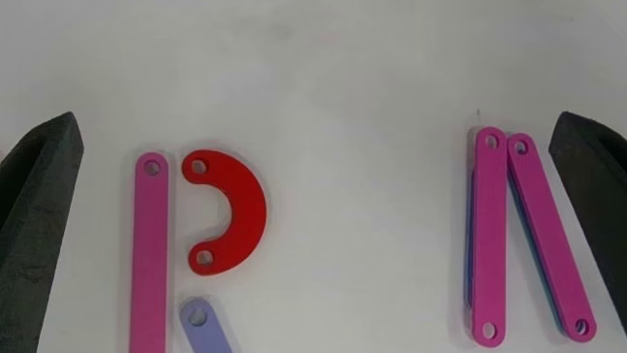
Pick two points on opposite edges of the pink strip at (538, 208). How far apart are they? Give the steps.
True size ≈ 13.0 cm
Opposite edges: (514, 134), (583, 342)
Size in the image = √((583 − 514)² + (342 − 134)²) = 219 px
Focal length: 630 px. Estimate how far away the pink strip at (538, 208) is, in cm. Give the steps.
Depth = focal length × true size / size in the image = 630 × 13.0 / 219 = 37.4 cm
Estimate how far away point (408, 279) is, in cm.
36.3
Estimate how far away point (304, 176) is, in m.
0.365
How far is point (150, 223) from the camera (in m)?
0.334
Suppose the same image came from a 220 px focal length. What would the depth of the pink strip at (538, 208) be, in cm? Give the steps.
Depth = focal length × true size / size in the image = 220 × 13.0 / 219 = 13.1 cm
